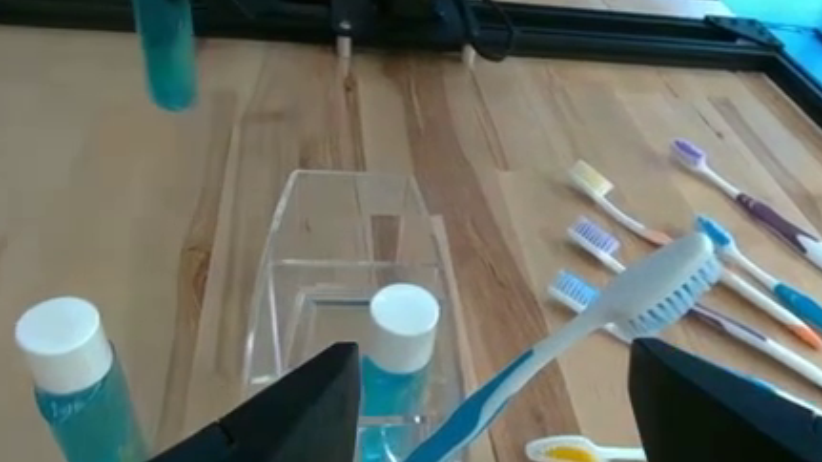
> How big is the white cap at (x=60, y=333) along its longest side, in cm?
My estimate is 2.9 centimeters.
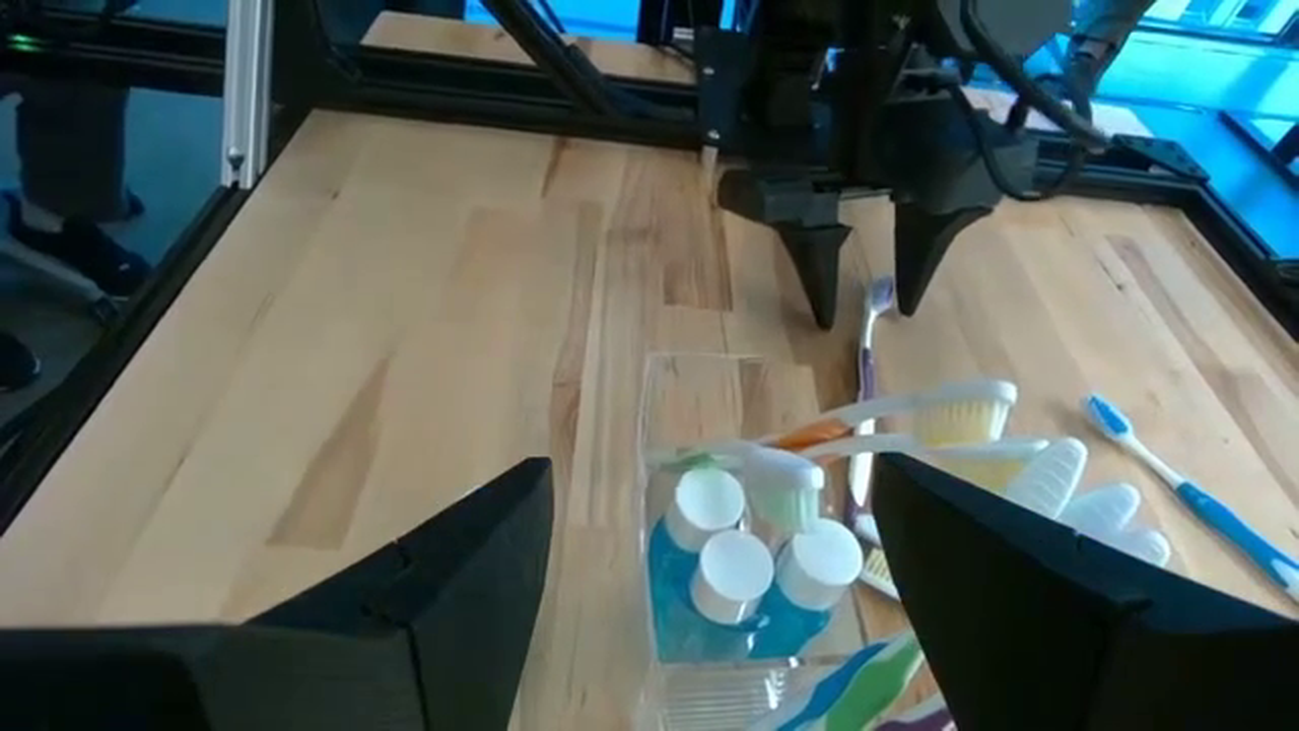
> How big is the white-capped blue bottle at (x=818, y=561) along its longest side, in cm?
My estimate is 5.0 centimeters.
